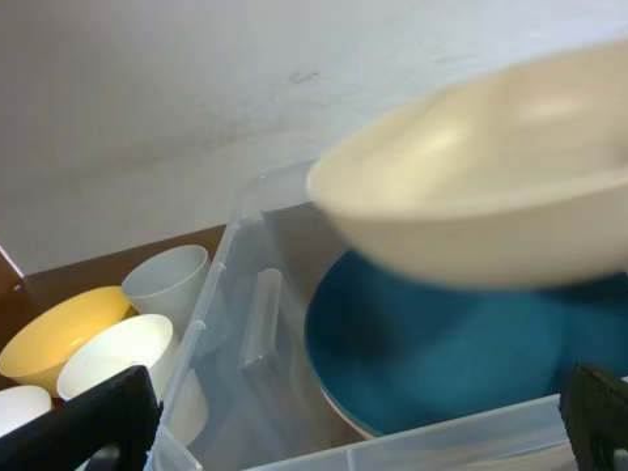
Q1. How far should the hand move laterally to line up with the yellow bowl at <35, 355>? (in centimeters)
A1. 31.4 left

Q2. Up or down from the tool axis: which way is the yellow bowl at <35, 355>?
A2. down

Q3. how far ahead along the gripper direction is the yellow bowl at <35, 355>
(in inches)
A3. 9.4

